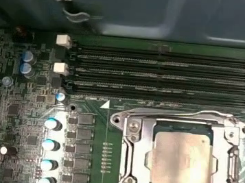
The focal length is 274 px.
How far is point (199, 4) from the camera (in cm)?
16.0
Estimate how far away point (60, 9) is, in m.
0.178
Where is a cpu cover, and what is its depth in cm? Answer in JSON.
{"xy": [134, 158], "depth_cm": 18.8}
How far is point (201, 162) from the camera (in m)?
0.187
